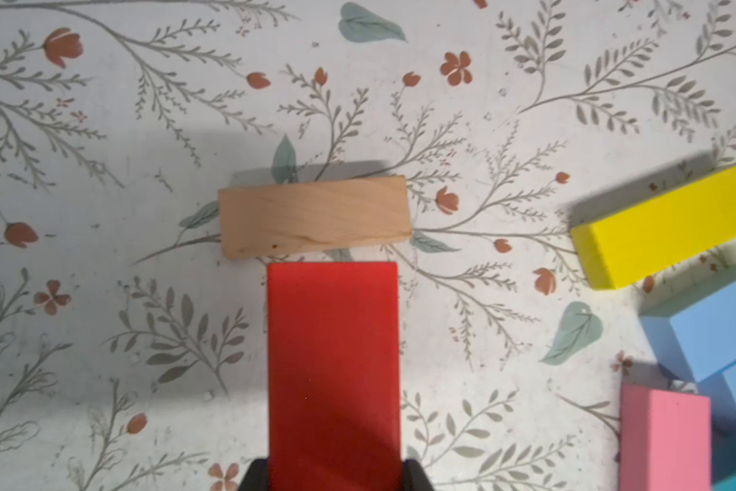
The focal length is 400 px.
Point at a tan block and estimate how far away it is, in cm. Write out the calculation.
Location: (315, 216)
Edge pixels: (220, 225), (409, 209)
Span in pixels = √((409 - 220)² + (225 - 209)²) = 190 px
Actual span ≈ 7.4 cm
Depth = focal length · actual span / span in pixels = 400 · 7.4 / 190 = 15.6 cm
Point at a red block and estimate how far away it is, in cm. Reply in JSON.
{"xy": [332, 410], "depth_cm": 8.3}
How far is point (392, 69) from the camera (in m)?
0.182
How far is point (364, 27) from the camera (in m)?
0.183
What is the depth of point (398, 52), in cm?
18.3
